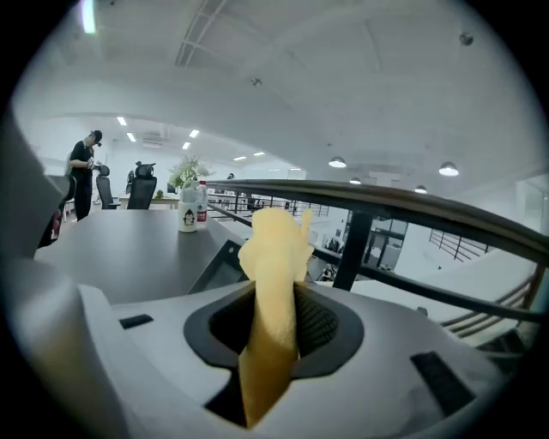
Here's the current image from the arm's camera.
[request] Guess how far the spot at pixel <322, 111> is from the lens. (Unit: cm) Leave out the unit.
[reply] 270.8
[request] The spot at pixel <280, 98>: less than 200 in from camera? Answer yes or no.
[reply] Yes
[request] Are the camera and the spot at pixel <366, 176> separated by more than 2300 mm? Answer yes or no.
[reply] Yes
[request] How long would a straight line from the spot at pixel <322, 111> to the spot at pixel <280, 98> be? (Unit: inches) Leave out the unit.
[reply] 45.4
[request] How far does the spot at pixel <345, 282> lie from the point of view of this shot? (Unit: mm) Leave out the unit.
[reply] 341
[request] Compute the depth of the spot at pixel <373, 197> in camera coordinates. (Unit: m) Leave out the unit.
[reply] 0.280
